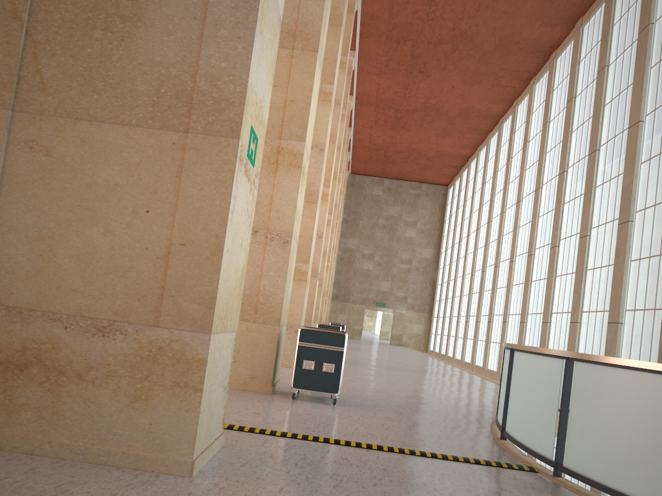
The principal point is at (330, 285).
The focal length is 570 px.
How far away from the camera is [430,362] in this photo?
34.4 metres

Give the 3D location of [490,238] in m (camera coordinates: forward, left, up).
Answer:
(39.22, -10.93, 3.21)

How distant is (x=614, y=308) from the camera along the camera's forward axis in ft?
64.7

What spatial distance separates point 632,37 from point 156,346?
22.5 meters

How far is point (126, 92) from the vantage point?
610 cm

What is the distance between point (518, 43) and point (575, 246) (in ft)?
40.6

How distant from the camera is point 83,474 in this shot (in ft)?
17.8

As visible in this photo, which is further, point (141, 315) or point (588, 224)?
point (588, 224)

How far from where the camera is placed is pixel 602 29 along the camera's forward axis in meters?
24.0

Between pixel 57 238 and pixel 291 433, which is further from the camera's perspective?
pixel 291 433

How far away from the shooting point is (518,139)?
35.6 metres

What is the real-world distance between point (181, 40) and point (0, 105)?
80.1 inches

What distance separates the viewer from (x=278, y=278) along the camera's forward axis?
12.5 meters

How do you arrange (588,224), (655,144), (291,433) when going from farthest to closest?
(588,224) > (655,144) > (291,433)

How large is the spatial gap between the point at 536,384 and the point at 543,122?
82.7 feet

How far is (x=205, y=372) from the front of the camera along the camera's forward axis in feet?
19.3

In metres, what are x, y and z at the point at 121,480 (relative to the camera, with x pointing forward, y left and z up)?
(5.39, 1.98, -1.84)

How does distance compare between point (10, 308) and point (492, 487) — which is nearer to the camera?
point (10, 308)

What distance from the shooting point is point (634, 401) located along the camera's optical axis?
673cm

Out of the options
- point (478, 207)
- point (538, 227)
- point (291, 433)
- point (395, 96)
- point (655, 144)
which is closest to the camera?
point (291, 433)

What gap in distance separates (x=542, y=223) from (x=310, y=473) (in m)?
25.5

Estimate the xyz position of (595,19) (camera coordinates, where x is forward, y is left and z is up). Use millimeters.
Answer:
(25384, -11718, 11833)

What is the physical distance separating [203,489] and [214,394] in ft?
3.98
